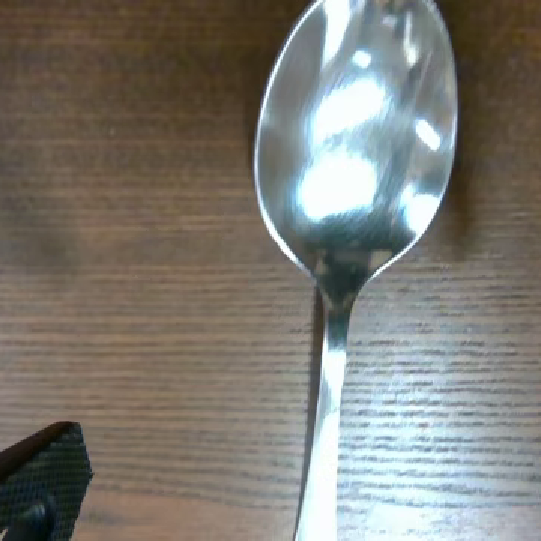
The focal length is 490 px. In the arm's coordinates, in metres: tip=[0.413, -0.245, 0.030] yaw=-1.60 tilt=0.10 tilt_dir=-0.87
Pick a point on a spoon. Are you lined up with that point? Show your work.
Spoon: pixel (358, 111)
Going straight down, the gripper lands at: (305, 352)
Gap right in the image ≈ 0.009 m
Gap up in the image ≈ 0.061 m
Image right, in the arm's axes = (cos(yaw), sin(yaw)) = (cos(-1.60), sin(-1.60)) = (-0.029, -1.000)
Image up, in the arm's axes = (-sin(yaw), cos(yaw)) = (1.000, -0.029)
Move = gap right * image right + gap up * image up = 0.009 * (-0.029, -1.000) + 0.061 * (1.000, -0.029) = (0.061, -0.011) m
Goal = tip + move = (0.413, -0.245) + (0.061, -0.011) = (0.474, -0.256) m
Length of the move = sqrt(0.061^2 + (-0.011)^2) = 0.062 m
Lined up (within 0.02 m)? 0.062 >= 0.02, so no
